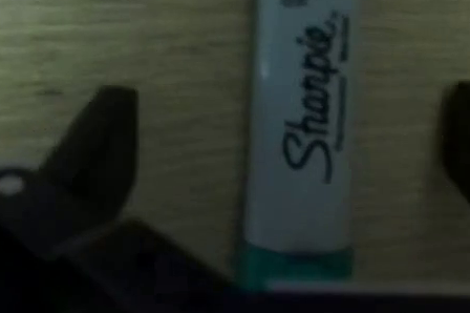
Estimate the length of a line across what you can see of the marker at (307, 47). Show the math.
True size ≈ 2.0 cm
Endpoints: (254, 45), (355, 49)
Apparent size = √((355 − 254)² + (49 − 45)²) = 101 px
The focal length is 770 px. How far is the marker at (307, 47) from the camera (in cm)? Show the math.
Depth = focal length × true size / apparent size = 770 × 2.0 / 101 = 15.2 cm
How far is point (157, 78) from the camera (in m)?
0.160
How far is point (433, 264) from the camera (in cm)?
17.0
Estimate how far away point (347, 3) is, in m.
0.153
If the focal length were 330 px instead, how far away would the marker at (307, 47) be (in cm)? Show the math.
Depth = focal length × true size / apparent size = 330 × 2.0 / 101 = 6.5 cm
